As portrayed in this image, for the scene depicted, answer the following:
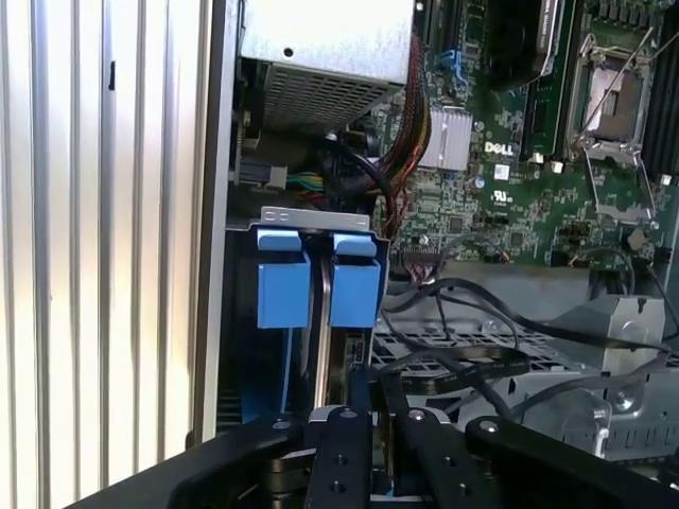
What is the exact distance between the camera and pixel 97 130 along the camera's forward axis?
0.924 feet

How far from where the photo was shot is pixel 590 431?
0.220 meters

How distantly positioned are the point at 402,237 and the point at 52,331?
0.257 meters

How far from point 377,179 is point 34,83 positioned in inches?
9.07

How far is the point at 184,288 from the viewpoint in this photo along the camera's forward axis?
0.308 meters

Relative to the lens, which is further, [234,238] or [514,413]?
[514,413]

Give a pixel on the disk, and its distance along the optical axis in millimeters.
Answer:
(354, 295), 174 millimeters

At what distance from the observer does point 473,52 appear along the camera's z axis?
31.4cm

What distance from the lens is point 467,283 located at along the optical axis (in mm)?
347

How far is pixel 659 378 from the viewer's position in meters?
0.302

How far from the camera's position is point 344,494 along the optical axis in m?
0.076

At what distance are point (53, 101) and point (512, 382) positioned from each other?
0.351m

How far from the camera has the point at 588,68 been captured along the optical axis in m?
0.340

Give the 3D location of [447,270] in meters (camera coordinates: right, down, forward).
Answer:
(0.089, 0.009, 0.343)

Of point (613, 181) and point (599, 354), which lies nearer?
point (599, 354)

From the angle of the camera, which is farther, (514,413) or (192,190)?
(192,190)

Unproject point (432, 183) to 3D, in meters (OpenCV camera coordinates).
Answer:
(0.071, -0.058, 0.320)

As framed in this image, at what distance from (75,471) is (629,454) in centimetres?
40.3
